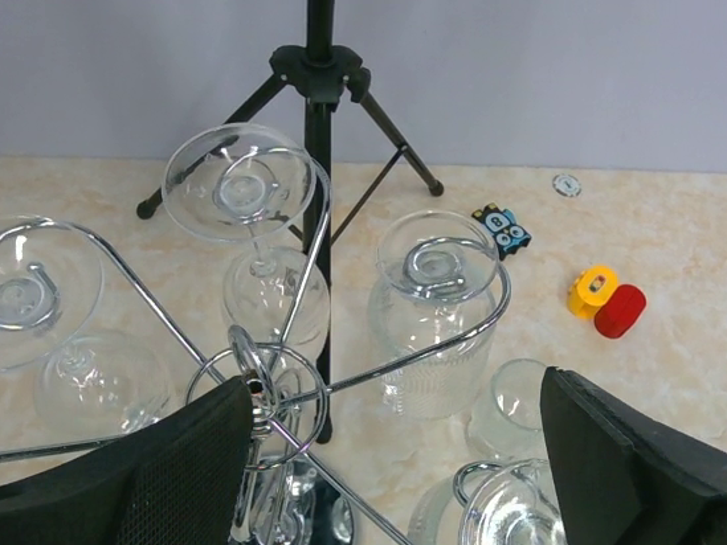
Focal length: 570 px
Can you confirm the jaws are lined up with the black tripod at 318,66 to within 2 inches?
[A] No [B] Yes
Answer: A
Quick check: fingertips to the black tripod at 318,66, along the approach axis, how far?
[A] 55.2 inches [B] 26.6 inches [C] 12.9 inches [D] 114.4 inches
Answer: C
